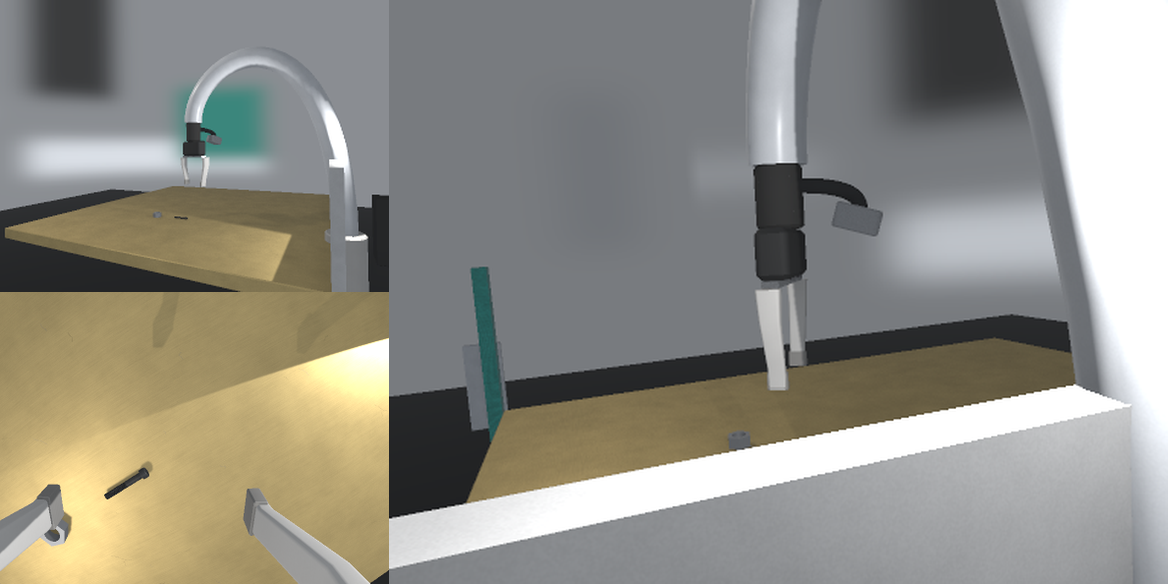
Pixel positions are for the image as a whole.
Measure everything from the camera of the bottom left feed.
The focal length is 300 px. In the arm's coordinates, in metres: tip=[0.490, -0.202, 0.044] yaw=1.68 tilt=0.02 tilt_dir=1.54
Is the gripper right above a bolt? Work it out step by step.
Bolt: at (128, 483)
Going straight down, the gripper lands at: (158, 442)
Gap right in the image ≈ -0.026 m
Gap up in the image ≈ -0.034 m
Image right, in the arm's axes = (cos(yaw), sin(yaw)) = (cos(1.68), sin(1.68)) = (-0.109, 0.994)
Image up, in the arm's axes = (-sin(yaw), cos(yaw)) = (-0.994, -0.109)
Move = gap right × image right + gap up × image up = -0.026 × (-0.109, 0.994) + (-0.034) × (-0.994, -0.109) = (0.037, -0.022) m
Goal = tip + move = (0.490, -0.202) + (0.037, -0.022) = (0.527, -0.224) m
Distance to move = √(0.037² + (-0.022)²) = 0.043 m
Lined up (within 0.02 m)? 0.043 ≥ 0.02, so no
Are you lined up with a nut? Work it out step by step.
Nut: at (55, 537)
Going straight down, the gripper lands at: (158, 442)
Gap right in the image ≈ -0.103 m
Gap up in the image ≈ -0.096 m
Image right, in the arm's axes = (cos(yaw), sin(yaw)) = (cos(1.68), sin(1.68)) = (-0.109, 0.994)
Image up, in the arm's axes = (-sin(yaw), cos(yaw)) = (-0.994, -0.109)
Move = gap right × image right + gap up × image up = -0.103 × (-0.109, 0.994) + (-0.096) × (-0.994, -0.109) = (0.107, -0.092) m
Goal = tip + move = (0.490, -0.202) + (0.107, -0.092) = (0.597, -0.294) m
Distance to move = √(0.107² + (-0.092)²) = 0.141 m
Lined up (within 0.02 m)? 0.141 ≥ 0.02, so no
